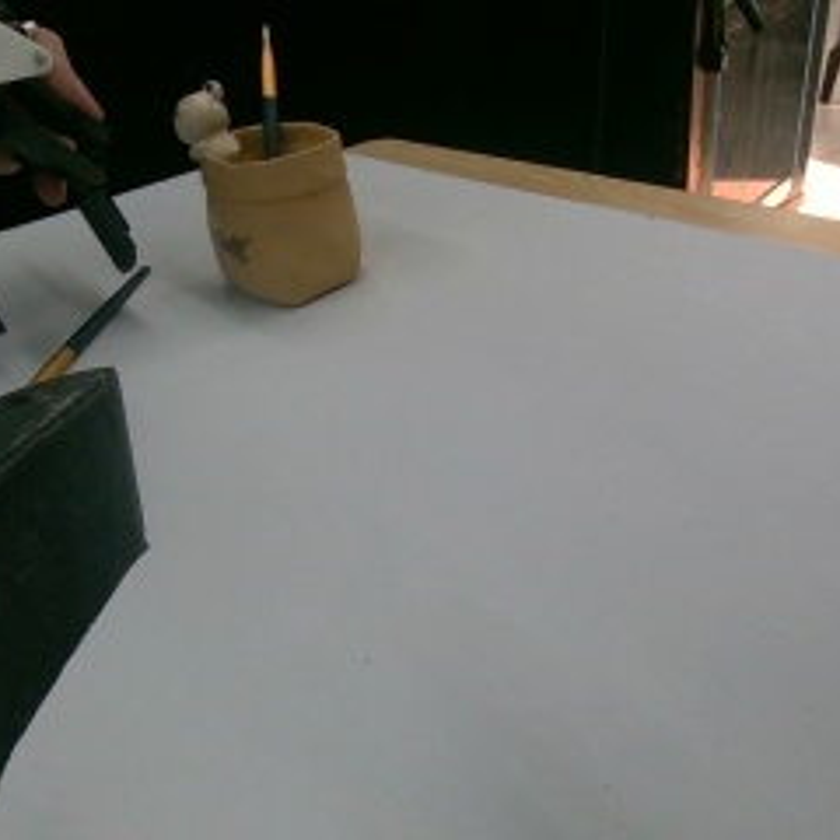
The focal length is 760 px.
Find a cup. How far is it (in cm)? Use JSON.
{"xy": [278, 201], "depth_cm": 36.5}
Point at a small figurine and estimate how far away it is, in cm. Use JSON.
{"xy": [201, 113], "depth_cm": 37.1}
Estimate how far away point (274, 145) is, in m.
0.398
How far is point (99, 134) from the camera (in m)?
0.375
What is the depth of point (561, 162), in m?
1.564
